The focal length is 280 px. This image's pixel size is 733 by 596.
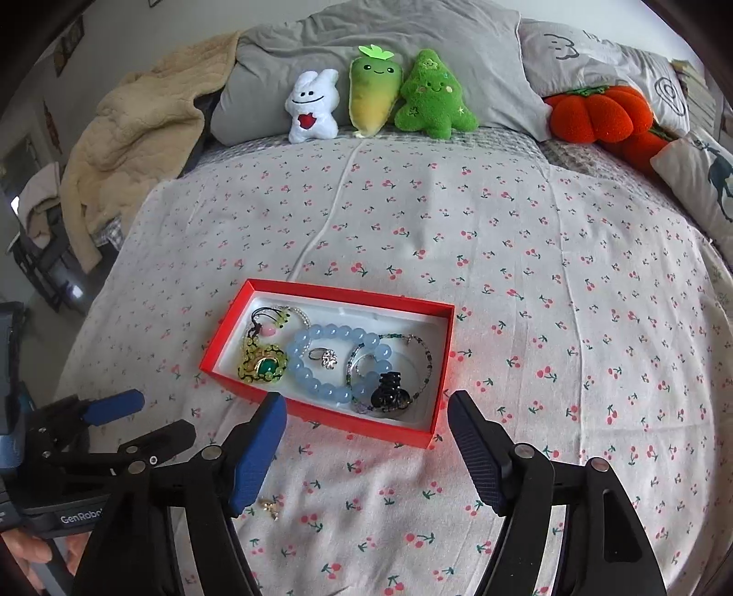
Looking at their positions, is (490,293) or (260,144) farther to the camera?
(260,144)

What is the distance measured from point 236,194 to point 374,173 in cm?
23.4

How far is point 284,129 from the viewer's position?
1.880 ft

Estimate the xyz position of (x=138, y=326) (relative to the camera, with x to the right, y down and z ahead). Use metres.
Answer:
(-0.317, 0.005, 0.295)

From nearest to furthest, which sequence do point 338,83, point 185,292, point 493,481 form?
1. point 493,481
2. point 185,292
3. point 338,83

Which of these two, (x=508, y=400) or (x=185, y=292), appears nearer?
(x=508, y=400)

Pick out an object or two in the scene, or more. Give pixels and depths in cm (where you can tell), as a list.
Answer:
- green pendant [265, 363]: 19.0 cm
- orange pumpkin cushion [595, 114]
- blue bead bracelet [340, 335]
- beige blanket [137, 133]
- ring [326, 356]

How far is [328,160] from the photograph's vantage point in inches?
14.93

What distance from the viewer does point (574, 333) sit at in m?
0.214

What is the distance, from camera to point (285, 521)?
0.168m

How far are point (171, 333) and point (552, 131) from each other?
871 millimetres

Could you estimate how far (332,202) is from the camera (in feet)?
1.162

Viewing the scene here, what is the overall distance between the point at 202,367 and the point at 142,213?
2.049 feet

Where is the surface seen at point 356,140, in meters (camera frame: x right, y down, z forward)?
(-0.021, -0.312, 0.410)

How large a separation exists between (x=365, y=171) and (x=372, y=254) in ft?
0.518

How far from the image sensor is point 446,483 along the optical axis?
16.7 centimetres

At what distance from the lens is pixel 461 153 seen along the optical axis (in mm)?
349

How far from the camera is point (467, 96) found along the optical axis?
1.412 feet
